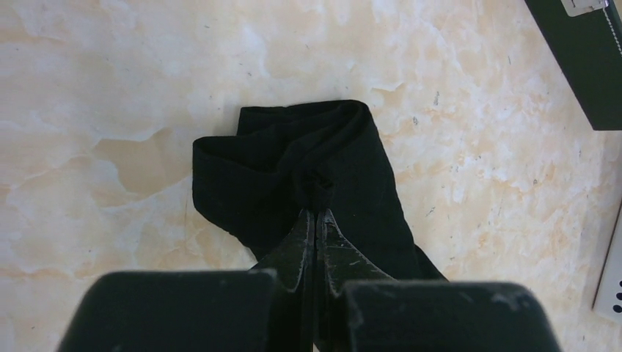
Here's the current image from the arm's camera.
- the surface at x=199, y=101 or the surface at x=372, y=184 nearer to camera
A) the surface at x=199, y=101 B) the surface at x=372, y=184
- A
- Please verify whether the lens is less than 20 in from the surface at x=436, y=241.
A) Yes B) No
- A
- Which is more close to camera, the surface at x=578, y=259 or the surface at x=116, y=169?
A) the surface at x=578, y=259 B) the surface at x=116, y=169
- B
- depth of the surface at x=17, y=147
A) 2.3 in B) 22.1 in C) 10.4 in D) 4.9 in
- D
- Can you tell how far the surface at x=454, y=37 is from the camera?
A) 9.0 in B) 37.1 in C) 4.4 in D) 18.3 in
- A
